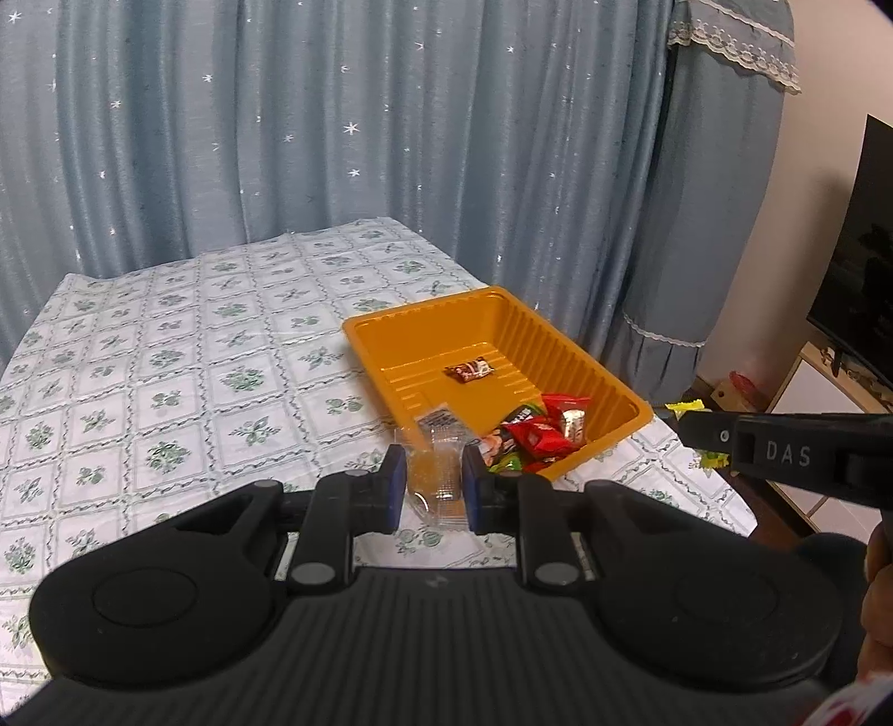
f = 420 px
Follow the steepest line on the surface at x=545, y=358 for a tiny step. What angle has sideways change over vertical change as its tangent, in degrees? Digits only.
15

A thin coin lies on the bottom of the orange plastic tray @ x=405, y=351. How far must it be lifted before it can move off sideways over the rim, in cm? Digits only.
7

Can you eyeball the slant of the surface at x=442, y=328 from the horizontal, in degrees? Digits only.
73

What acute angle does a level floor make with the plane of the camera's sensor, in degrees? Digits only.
52

